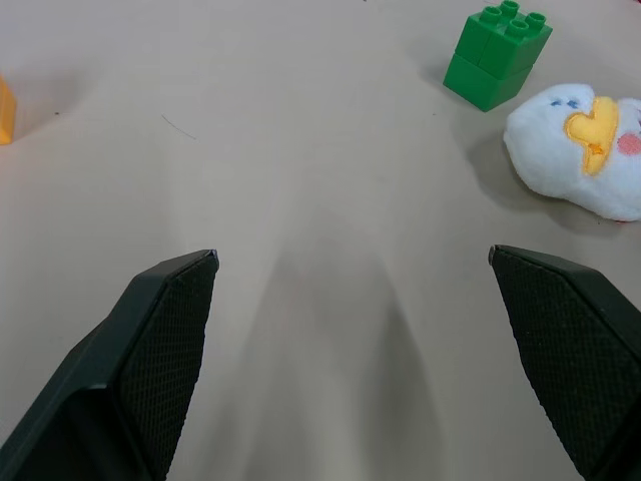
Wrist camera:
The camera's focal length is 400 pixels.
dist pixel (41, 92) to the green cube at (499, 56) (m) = 0.239
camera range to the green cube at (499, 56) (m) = 0.197
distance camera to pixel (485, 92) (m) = 0.213
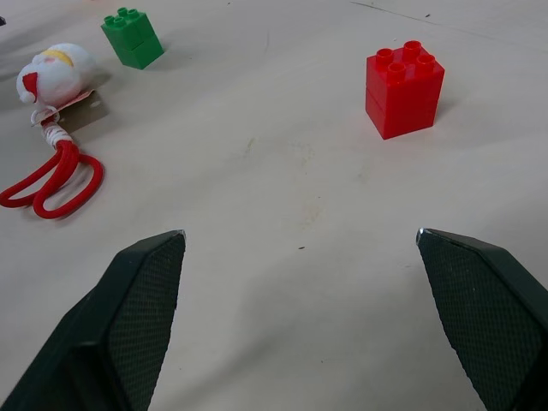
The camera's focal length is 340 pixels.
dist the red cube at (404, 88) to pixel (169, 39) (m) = 0.252
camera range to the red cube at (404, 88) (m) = 0.169
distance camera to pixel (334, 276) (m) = 0.142
